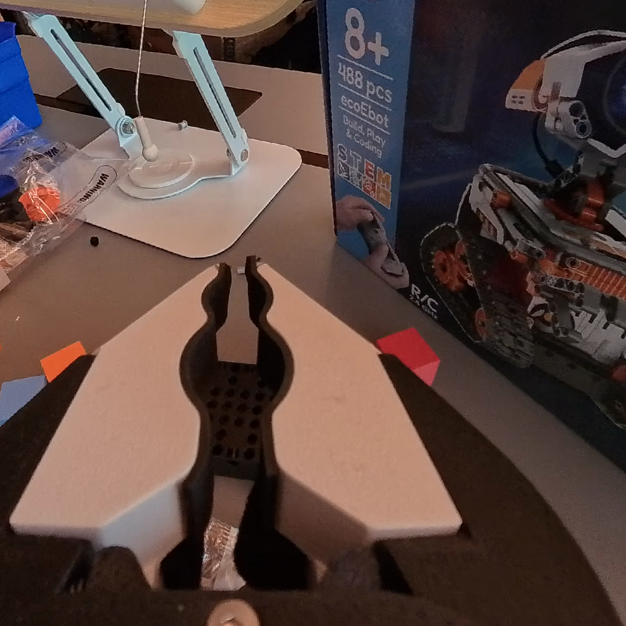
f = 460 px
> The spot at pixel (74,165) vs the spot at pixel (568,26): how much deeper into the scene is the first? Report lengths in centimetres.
21.9 centimeters more distance.
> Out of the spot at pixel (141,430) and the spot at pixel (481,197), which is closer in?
The spot at pixel (141,430) is nearer the lens.
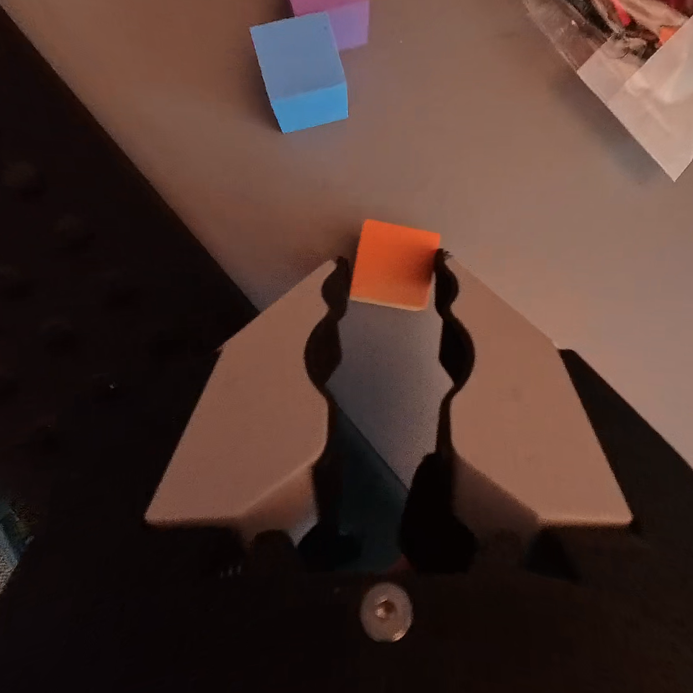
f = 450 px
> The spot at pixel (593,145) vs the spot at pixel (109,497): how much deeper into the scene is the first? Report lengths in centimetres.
8.8 centimeters more distance.
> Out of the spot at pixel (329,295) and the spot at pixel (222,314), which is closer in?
The spot at pixel (329,295) is nearer the lens.
